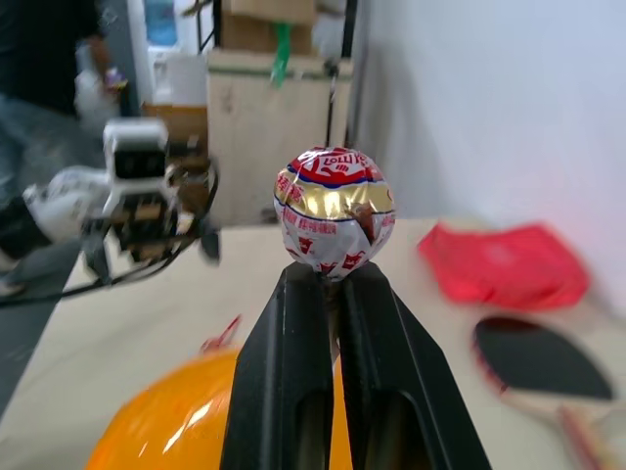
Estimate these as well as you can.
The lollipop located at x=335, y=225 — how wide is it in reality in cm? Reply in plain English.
From the image, the width of the lollipop located at x=335, y=225 is estimated at 2.5 cm.
